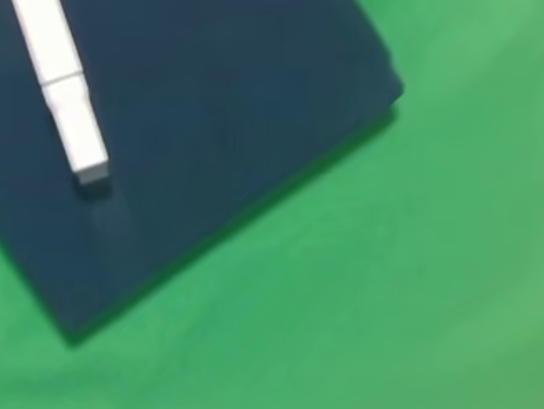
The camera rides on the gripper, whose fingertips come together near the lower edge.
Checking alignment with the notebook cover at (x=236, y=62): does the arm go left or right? right
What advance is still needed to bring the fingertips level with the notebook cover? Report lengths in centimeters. 25.9
